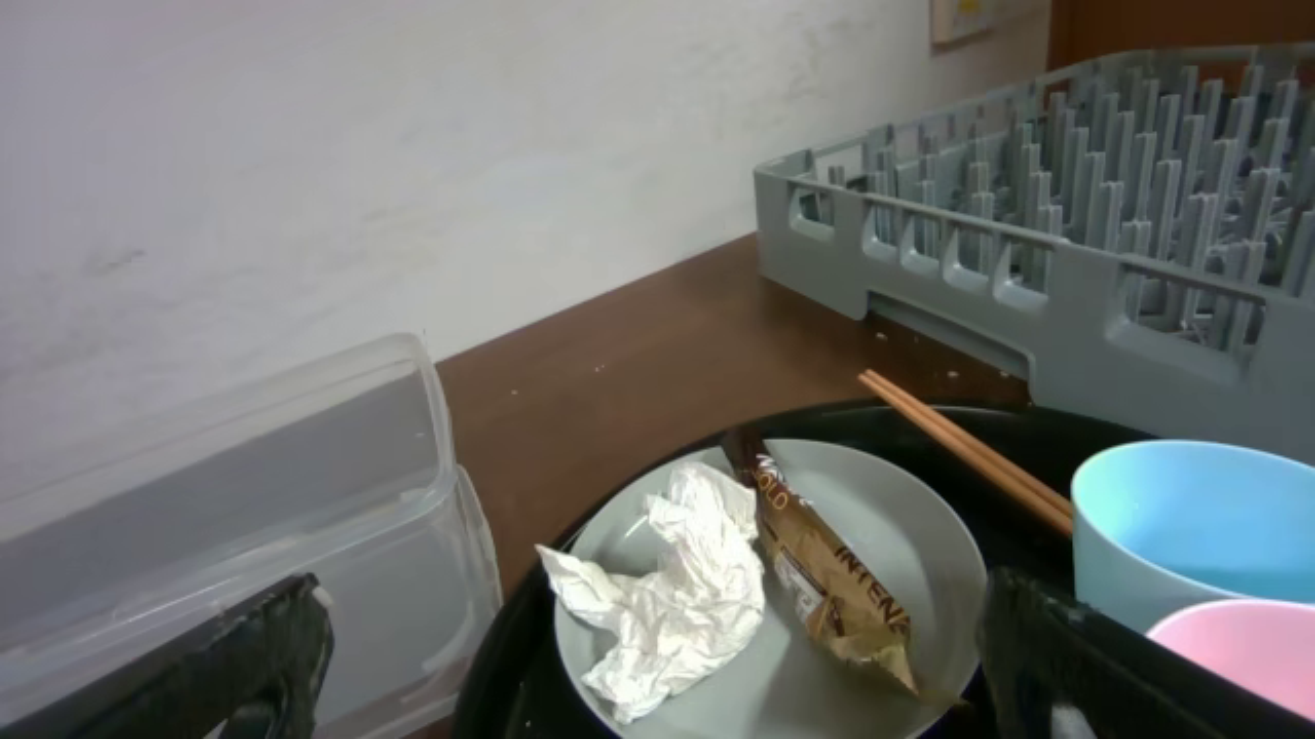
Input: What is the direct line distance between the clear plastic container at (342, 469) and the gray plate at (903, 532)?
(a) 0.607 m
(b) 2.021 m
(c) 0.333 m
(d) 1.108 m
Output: (c) 0.333 m
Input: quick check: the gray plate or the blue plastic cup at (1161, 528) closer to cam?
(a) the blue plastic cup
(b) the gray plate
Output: (a) the blue plastic cup
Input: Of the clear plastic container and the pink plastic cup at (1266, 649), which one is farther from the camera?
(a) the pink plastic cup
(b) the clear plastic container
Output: (b) the clear plastic container
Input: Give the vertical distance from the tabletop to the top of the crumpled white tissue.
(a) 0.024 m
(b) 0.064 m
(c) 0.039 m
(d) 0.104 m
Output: (b) 0.064 m
